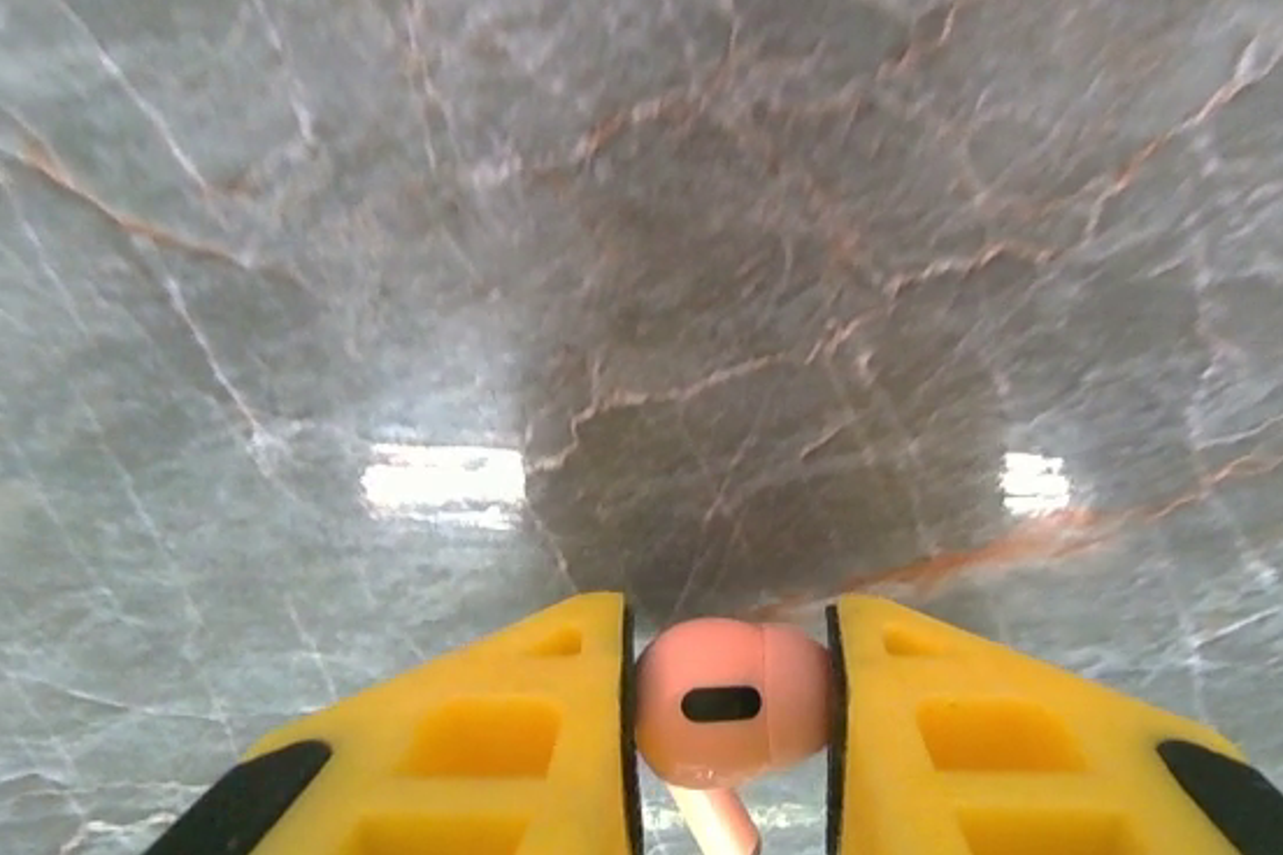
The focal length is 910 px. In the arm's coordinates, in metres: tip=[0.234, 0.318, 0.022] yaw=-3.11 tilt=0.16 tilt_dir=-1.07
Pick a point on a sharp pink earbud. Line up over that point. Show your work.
Sharp pink earbud: pixel (733, 691)
Spot straight below the gripper: (742, 640)
Offset right in the picture ~ -0.001 m
Offset up in the picture ~ 0.003 m
Picture right, in the arm's axes = (cos(yaw), sin(yaw)) = (cos(-3.11), sin(-3.11)) = (-1.000, -0.032)
Picture up, in the arm's axes = (-sin(yaw), cos(yaw)) = (0.032, -1.000)
Move = offset right * picture right + offset up * picture up = -0.001 * (-1.000, -0.032) + 0.003 * (0.032, -1.000) = (0.001, -0.003) m
Target = tip + move = (0.234, 0.318) + (0.001, -0.003) = (0.235, 0.315) m
Distance to move = sqrt(0.001**2 + (-0.003)**2) = 0.003 m
Already lined up (within 0.02 m)? 0.003 < 0.02, so yes
